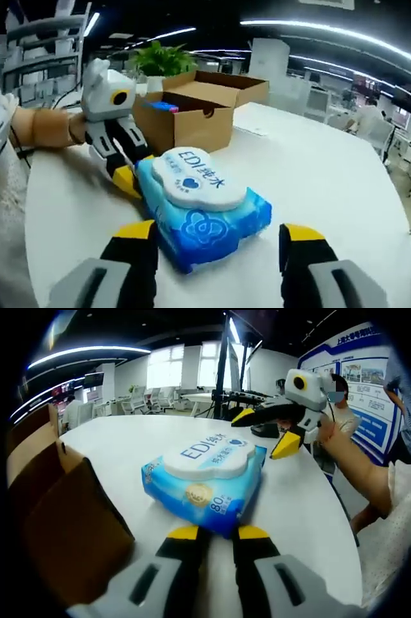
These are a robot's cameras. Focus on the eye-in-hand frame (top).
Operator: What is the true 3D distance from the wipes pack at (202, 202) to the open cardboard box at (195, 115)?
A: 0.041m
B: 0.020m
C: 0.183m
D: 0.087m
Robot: C
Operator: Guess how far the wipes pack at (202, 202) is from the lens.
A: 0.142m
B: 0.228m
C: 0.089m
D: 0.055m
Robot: A
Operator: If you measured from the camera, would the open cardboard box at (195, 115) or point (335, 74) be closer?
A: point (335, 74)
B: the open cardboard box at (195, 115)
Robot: B
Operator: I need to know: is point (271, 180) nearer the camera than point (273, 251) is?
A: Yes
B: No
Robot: B
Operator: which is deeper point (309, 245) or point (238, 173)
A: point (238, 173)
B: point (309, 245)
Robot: A
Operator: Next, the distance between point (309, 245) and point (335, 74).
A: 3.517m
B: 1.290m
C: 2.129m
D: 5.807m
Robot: D
